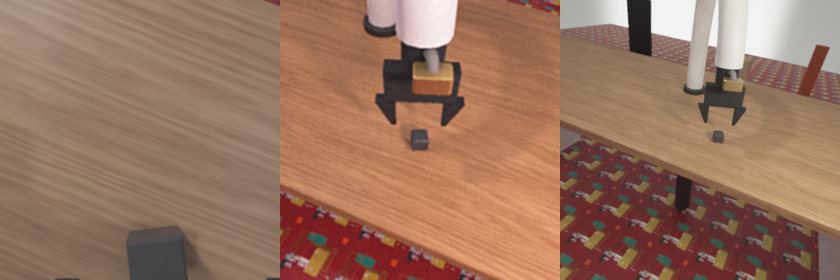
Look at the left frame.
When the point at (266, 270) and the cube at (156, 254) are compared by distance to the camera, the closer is the cube at (156, 254).
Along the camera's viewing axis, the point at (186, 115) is 18cm out.
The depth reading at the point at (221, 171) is 17cm.
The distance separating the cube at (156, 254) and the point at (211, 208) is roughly 4cm.
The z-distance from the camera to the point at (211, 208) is 17cm.
